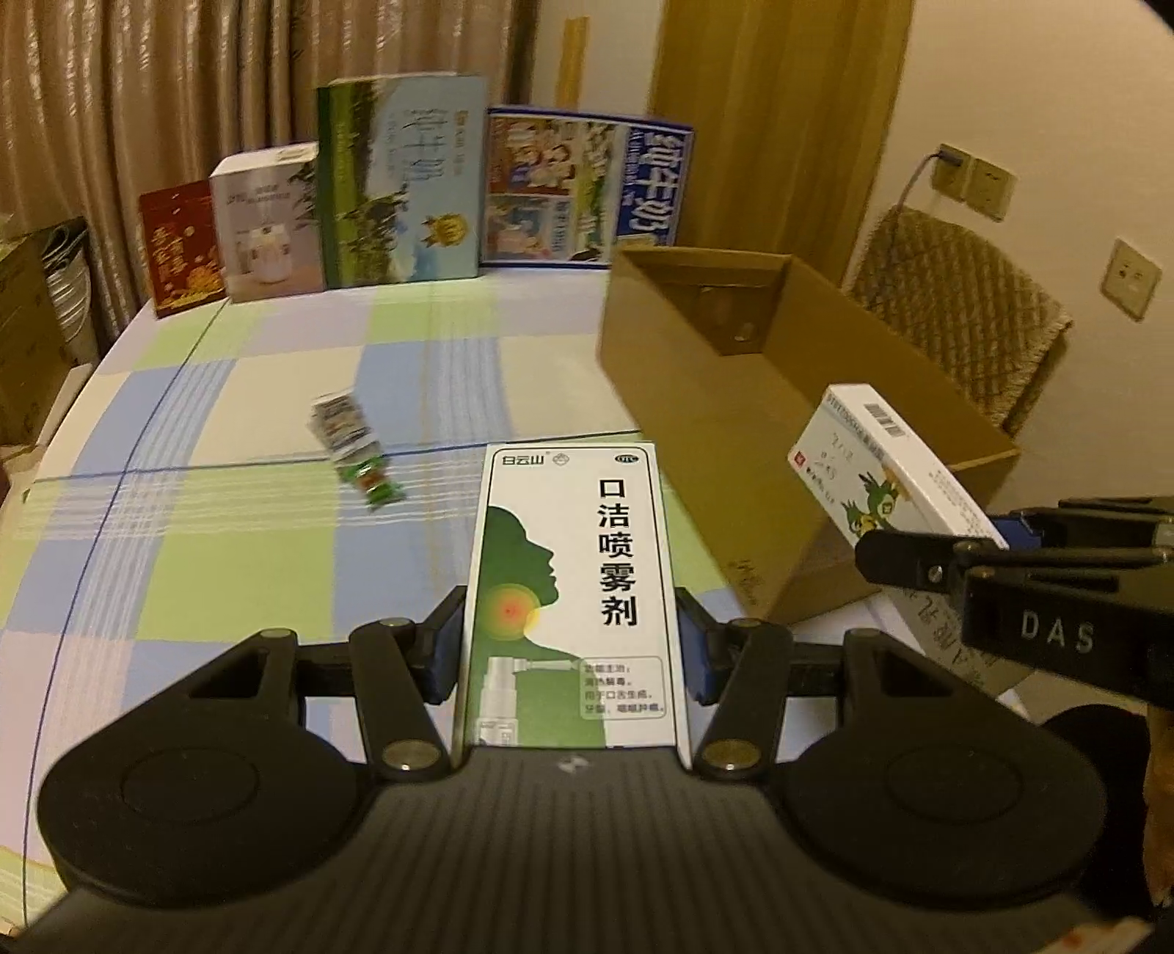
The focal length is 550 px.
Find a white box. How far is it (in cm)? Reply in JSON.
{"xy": [572, 643], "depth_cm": 12.8}
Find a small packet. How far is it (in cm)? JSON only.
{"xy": [340, 425], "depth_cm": 41.6}
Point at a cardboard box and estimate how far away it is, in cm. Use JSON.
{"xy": [739, 389], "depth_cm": 31.8}
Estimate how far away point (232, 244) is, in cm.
54.6
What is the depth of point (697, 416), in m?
0.377
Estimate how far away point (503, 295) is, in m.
0.668
